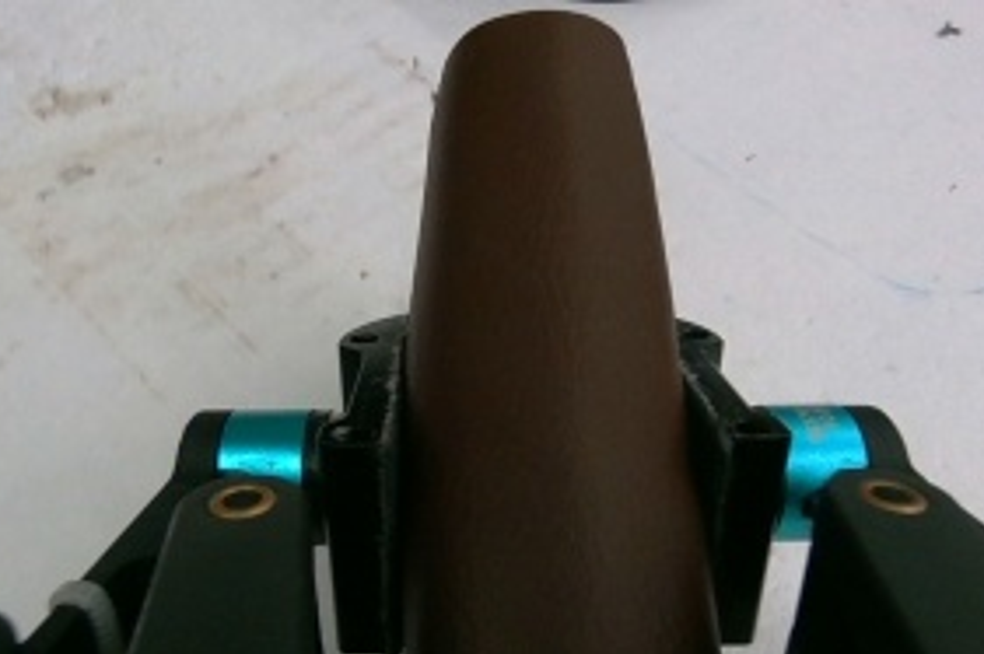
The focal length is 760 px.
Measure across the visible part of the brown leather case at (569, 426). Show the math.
Physical size ~ 3.4 cm
Opposite edges: (409, 432), (685, 423)
Size in the image = sqrt((685 - 409)**2 + (432 - 423)**2) = 276 px
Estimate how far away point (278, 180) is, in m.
0.202
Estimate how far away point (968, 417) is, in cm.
17.6
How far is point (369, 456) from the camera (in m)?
0.083
